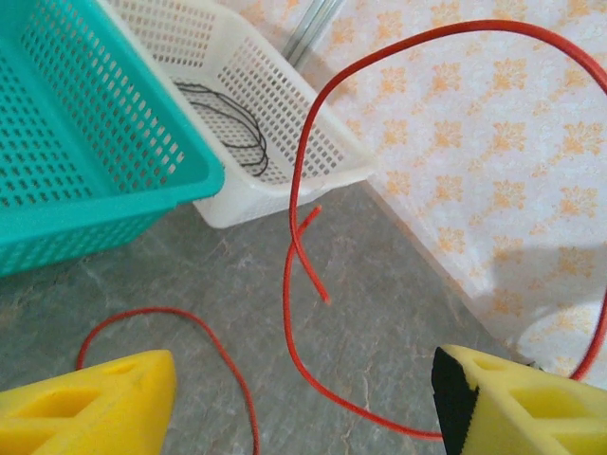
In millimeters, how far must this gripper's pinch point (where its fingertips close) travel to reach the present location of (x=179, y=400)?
216

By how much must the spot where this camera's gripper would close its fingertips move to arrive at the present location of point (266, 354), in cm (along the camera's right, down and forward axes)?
(-3.0, 7.9, 24.5)

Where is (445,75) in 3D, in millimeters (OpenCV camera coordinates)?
(247, -259, 626)

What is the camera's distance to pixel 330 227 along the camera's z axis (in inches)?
21.10

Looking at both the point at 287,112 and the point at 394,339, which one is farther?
the point at 287,112

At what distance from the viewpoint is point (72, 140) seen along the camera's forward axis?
1.174 feet

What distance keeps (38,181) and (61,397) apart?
303 mm

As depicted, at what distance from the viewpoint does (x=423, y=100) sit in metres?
0.655

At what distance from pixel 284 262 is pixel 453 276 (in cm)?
40.0

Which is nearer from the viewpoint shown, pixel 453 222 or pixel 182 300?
pixel 182 300

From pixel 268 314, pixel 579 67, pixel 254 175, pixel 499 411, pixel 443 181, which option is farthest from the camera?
pixel 443 181

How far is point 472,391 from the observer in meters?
0.073

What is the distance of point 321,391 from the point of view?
13.53 inches

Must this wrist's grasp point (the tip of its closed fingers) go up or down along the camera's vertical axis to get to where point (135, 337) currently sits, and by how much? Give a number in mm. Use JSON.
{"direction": "down", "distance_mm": 48}

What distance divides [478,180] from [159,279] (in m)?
0.540

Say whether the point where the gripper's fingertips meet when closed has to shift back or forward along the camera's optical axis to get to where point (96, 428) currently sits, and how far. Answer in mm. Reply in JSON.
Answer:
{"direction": "back", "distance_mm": 32}

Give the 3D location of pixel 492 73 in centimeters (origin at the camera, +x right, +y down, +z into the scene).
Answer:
(30.7, -24.6, 58.6)

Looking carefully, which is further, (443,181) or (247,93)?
(443,181)

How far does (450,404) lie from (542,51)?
0.640m

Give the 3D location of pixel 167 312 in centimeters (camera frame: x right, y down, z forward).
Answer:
(-10.9, 7.0, 30.8)

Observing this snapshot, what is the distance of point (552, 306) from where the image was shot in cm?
60.5

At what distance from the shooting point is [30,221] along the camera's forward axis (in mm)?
179

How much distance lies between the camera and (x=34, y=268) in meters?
0.269

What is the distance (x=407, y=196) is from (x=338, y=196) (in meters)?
0.173

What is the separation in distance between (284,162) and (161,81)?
250 mm

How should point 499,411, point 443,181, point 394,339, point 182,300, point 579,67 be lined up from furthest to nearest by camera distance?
1. point 443,181
2. point 579,67
3. point 394,339
4. point 182,300
5. point 499,411

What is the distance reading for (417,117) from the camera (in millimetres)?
666
